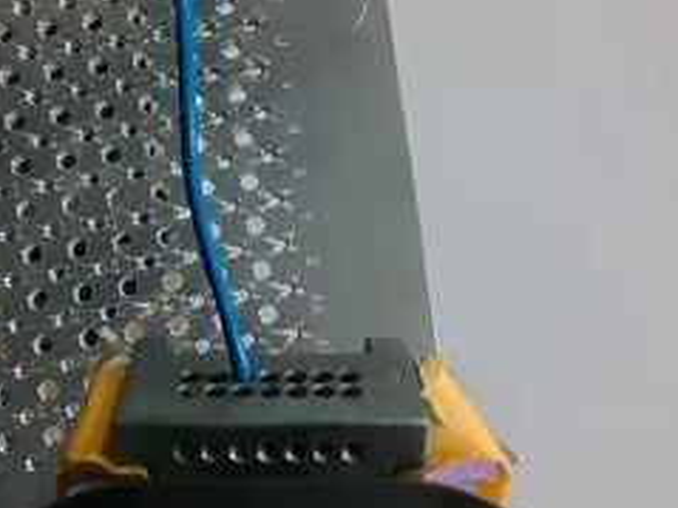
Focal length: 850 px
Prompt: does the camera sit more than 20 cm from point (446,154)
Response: yes

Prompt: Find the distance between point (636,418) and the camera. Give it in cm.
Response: 41.9 cm

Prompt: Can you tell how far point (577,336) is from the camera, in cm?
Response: 41.6 cm

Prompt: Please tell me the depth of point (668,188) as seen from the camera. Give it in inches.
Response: 16.7 in

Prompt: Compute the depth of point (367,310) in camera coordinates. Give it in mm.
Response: 380 mm

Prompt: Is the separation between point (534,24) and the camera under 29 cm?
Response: no

